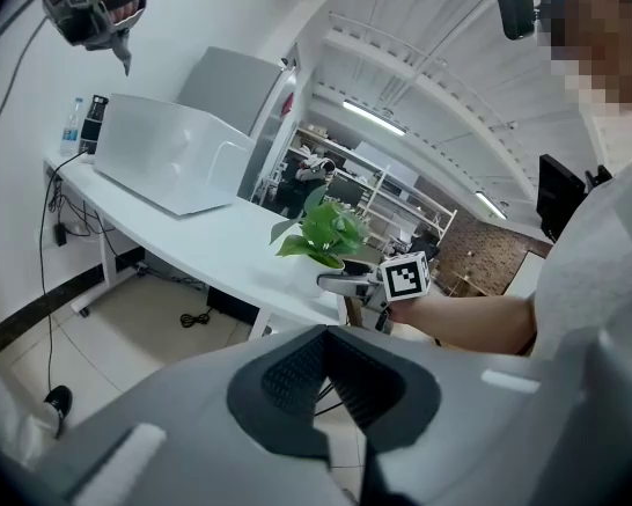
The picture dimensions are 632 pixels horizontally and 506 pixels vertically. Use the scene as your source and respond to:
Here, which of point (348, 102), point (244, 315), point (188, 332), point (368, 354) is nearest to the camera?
point (368, 354)

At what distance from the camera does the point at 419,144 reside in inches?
110.58

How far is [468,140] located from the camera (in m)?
1.920

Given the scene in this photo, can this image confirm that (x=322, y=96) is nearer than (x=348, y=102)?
No

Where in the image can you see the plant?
[322, 228]

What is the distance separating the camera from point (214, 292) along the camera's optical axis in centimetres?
102.8

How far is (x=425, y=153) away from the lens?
9.437ft

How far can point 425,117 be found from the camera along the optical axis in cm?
206.9

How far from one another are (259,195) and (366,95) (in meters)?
2.570

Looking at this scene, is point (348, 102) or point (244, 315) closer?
point (244, 315)

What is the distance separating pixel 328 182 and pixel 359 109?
1.689m

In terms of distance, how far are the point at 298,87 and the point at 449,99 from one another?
1.926 meters

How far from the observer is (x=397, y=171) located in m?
4.065

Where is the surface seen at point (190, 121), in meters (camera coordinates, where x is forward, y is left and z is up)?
(0.259, 0.262, 0.266)

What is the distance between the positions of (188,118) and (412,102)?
10.212 ft

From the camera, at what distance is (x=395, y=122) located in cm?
268.9

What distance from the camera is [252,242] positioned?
44.5 cm

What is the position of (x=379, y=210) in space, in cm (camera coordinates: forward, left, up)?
(423.6, -162.1, 109.4)
